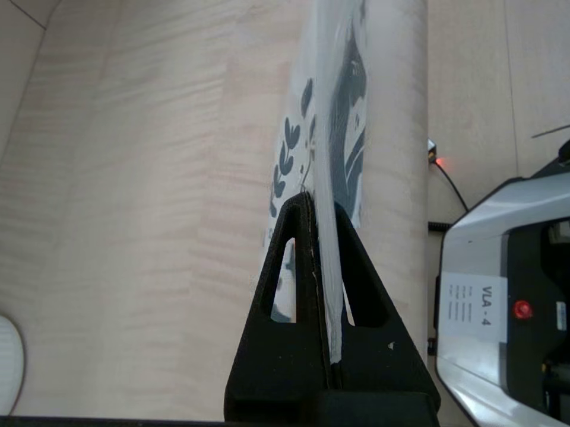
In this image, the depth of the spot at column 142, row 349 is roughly 23.2 cm.
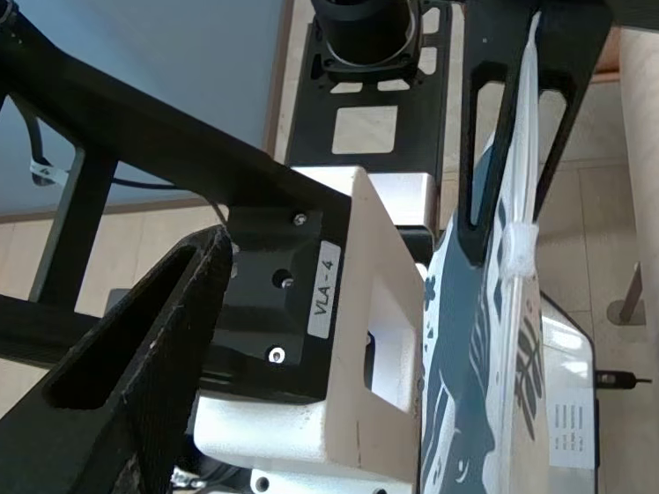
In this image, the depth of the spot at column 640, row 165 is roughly 31.4 cm.
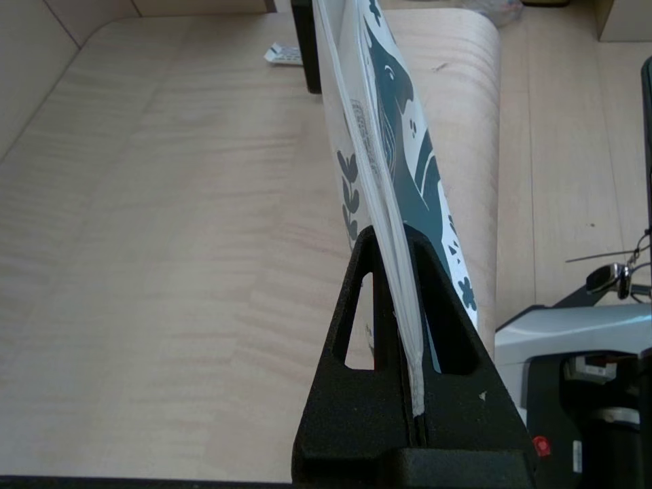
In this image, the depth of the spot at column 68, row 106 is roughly 35.8 cm.
